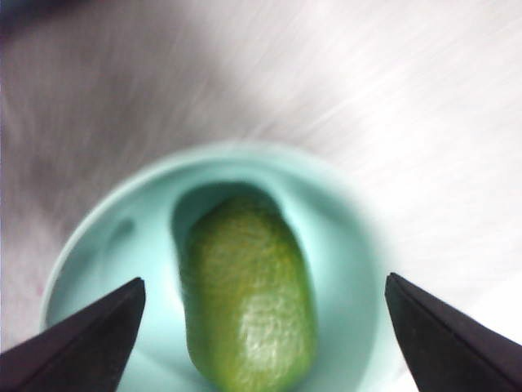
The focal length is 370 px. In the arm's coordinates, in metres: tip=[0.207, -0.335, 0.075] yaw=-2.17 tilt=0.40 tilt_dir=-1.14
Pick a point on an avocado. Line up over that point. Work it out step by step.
Avocado: at (249, 298)
Going straight down, the gripper lands at: (258, 272)
Gap right in the image ≈ -0.004 m
Gap up in the image ≈ -0.010 m
Image right, in the arm's axes = (cos(yaw), sin(yaw)) = (cos(-2.17), sin(-2.17)) = (-0.564, -0.826)
Image up, in the arm's axes = (-sin(yaw), cos(yaw)) = (0.826, -0.564)
Move = gap right * image right + gap up * image up = -0.004 * (-0.564, -0.826) + (-0.010) * (0.826, -0.564) = (-0.006, 0.009) m
New position = tip + move = (0.207, -0.335) + (-0.006, 0.009) = (0.201, -0.326) m
Distance to move = sqrt((-0.006)^2 + 0.009^2) = 0.011 m
Already lined up (within 0.02 m)? 0.011 < 0.02, so yes
